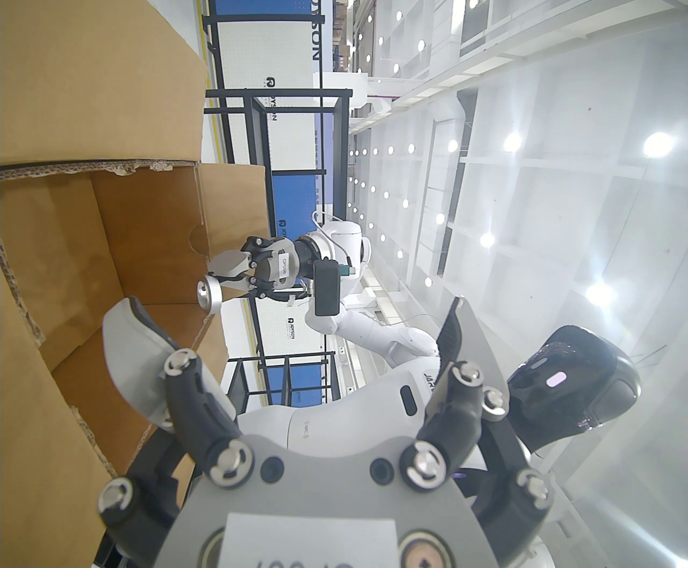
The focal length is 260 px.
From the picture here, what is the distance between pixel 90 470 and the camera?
0.154m

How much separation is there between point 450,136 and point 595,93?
223.9 centimetres

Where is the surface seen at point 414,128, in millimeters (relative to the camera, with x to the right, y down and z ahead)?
(1871, -3491, 5478)

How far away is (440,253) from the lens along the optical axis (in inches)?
205.80

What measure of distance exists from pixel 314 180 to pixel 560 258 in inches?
136.07

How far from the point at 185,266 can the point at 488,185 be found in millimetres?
5078

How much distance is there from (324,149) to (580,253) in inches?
136.96

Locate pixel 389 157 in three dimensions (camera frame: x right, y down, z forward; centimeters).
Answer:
(150.3, -325.1, 629.2)

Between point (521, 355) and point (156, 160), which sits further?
point (521, 355)

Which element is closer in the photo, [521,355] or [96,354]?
[96,354]

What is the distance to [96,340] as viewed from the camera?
1.104 ft

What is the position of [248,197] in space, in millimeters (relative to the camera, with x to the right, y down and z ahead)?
(-129, -146, 408)

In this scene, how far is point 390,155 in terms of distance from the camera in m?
6.295

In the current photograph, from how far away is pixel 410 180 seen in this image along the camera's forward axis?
5796 millimetres

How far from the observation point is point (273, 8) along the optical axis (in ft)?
7.346

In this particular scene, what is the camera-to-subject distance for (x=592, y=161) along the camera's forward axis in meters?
2.919

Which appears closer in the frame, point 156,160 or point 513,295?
point 156,160

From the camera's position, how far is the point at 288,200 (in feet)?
10.001

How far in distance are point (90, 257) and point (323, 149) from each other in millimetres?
2955

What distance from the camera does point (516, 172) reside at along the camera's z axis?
12.401 ft

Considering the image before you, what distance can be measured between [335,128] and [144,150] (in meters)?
0.964

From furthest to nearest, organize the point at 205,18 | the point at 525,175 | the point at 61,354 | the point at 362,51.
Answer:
1. the point at 362,51
2. the point at 525,175
3. the point at 205,18
4. the point at 61,354

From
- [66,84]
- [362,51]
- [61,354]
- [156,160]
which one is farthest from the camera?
[362,51]
